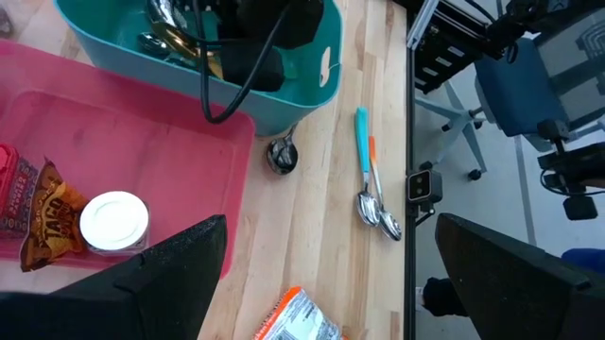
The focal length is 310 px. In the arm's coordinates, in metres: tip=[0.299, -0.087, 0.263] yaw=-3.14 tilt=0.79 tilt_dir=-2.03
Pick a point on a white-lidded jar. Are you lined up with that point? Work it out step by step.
White-lidded jar: pixel (114, 220)
Where the gripper would land, going straight down: (215, 264)
Gap right in the image ≈ -0.091 m
Gap up in the image ≈ 0.023 m
Image right, in the arm's axes = (cos(yaw), sin(yaw)) = (cos(-3.14), sin(-3.14)) = (-1.000, -0.002)
Image up, in the arm's axes = (-sin(yaw), cos(yaw)) = (0.002, -1.000)
Move = gap right × image right + gap up × image up = -0.091 × (-1.000, -0.002) + 0.023 × (0.002, -1.000) = (0.091, -0.023) m
New position = tip + move = (0.299, -0.087) + (0.091, -0.023) = (0.390, -0.110) m
Distance to move = √(0.091² + (-0.023)²) = 0.094 m
Lined up (within 0.02 m)? 0.094 ≥ 0.02, so no
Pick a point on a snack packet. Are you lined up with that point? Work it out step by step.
Snack packet: pixel (47, 205)
Where the gripper would land, going straight down: (215, 264)
Gap right in the image ≈ -0.136 m
Gap up in the image ≈ 0.033 m
Image right, in the arm's axes = (cos(yaw), sin(yaw)) = (cos(-3.14), sin(-3.14)) = (-1.000, -0.002)
Image up, in the arm's axes = (-sin(yaw), cos(yaw)) = (0.002, -1.000)
Move = gap right × image right + gap up × image up = -0.136 × (-1.000, -0.002) + 0.033 × (0.002, -1.000) = (0.136, -0.033) m
New position = tip + move = (0.299, -0.087) + (0.136, -0.033) = (0.435, -0.120) m
Distance to move = √(0.136² + (-0.033)²) = 0.140 m
Lined up (within 0.02 m)? 0.140 ≥ 0.02, so no
